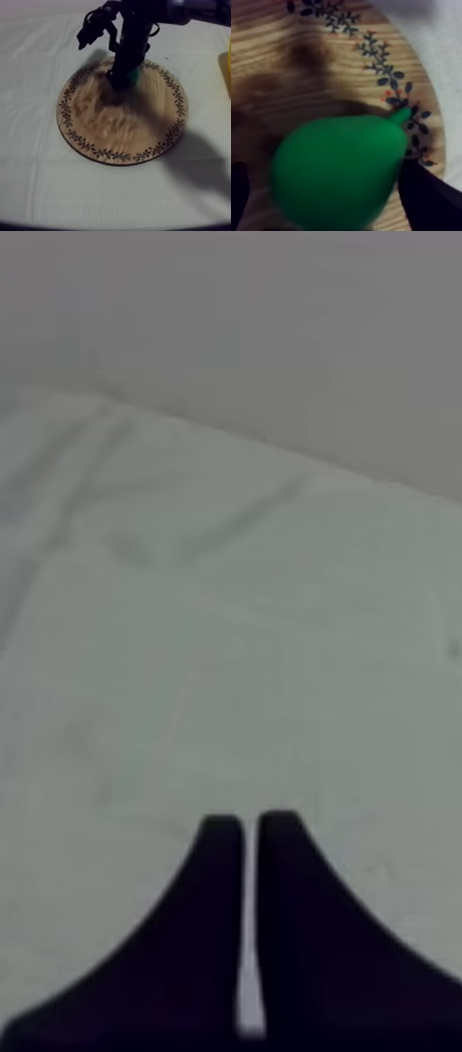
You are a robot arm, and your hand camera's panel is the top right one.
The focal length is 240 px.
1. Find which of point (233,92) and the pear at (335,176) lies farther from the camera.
point (233,92)
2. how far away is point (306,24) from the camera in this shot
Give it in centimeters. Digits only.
13.3
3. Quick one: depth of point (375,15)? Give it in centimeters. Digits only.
13.6
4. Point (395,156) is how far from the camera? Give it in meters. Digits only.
0.118
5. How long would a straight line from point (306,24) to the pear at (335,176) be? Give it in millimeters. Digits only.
88
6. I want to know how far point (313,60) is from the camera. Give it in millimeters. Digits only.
139
